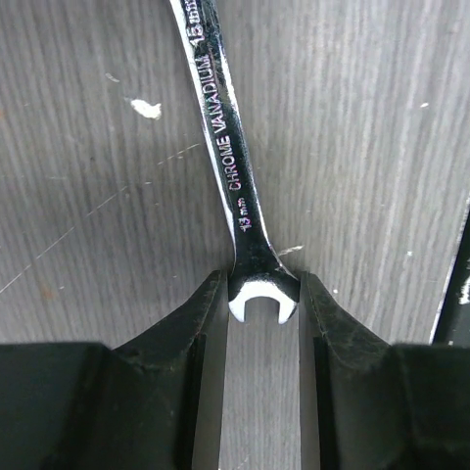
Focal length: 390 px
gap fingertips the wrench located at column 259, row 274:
0.5 centimeters
